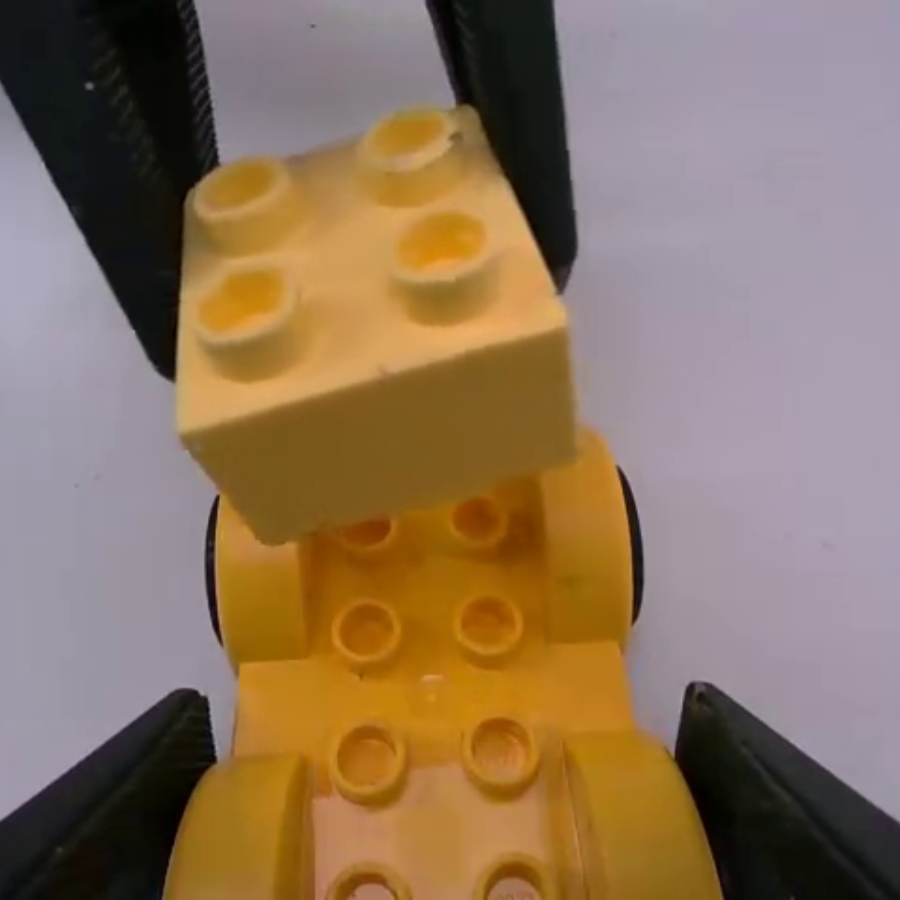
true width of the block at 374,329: 3 cm
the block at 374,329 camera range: 6 cm
